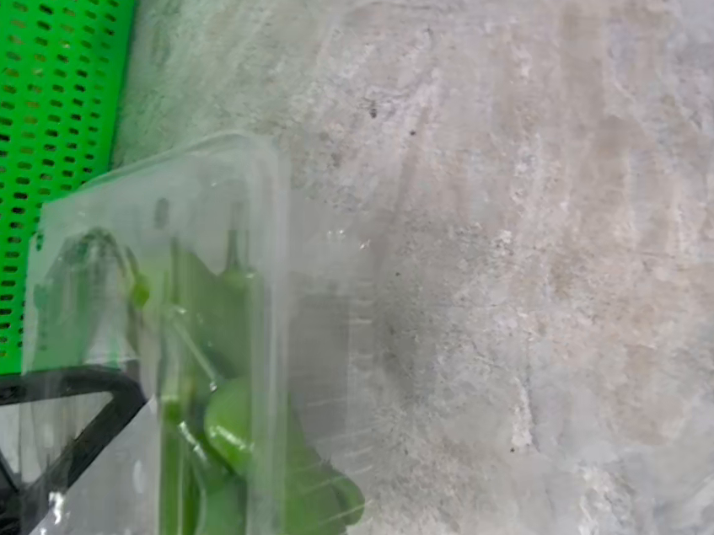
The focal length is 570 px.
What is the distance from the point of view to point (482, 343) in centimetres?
22.0

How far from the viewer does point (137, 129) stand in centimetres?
35.8

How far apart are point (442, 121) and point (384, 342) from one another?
0.299 ft

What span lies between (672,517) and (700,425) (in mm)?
31

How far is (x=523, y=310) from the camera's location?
0.692ft

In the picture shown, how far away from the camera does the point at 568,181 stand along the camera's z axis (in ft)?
0.671

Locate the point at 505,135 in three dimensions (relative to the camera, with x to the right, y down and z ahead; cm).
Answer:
(5.9, -4.8, 22.1)

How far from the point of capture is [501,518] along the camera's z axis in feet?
0.691

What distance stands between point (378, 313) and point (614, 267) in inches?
4.02

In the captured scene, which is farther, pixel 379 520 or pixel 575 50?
pixel 379 520

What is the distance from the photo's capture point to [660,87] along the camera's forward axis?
0.614ft

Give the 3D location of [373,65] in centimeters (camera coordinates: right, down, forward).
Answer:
(0.9, -8.4, 26.1)

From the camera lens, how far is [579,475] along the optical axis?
19.4 centimetres

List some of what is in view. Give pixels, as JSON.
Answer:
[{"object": "container", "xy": [182, 183]}]

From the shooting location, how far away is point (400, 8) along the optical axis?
0.833ft

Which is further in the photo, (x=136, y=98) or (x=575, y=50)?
(x=136, y=98)

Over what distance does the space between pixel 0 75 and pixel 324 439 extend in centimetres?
22.0

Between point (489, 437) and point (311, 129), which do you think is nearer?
point (489, 437)
